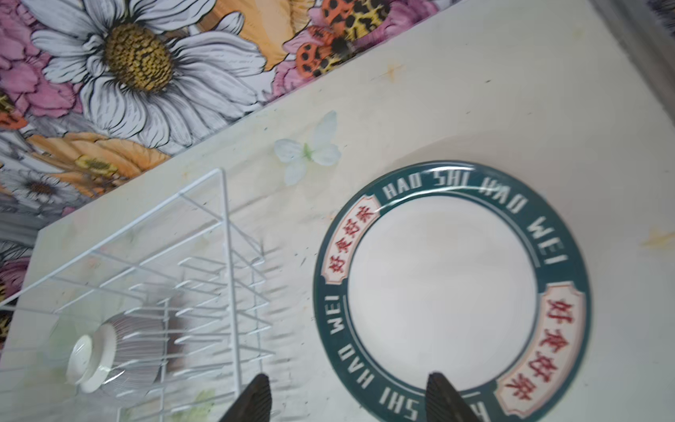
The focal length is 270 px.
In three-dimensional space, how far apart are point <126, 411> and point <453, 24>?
640 millimetres
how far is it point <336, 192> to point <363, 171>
40 millimetres
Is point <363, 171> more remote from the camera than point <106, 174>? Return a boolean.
false
